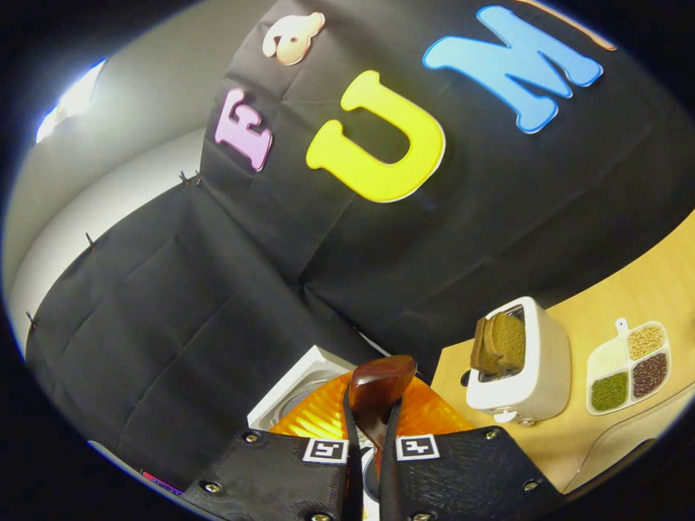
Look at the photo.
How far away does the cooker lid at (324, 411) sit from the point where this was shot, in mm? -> I'd estimate 91mm.
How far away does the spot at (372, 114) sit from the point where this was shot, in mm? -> I'd estimate 462mm.
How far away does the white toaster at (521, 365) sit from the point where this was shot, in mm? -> I'd estimate 241mm.
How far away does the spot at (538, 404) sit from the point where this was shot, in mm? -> I'd estimate 197mm.
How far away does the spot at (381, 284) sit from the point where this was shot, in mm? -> I'd estimate 727mm.
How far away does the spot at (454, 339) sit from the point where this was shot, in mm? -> I'd estimate 697mm.
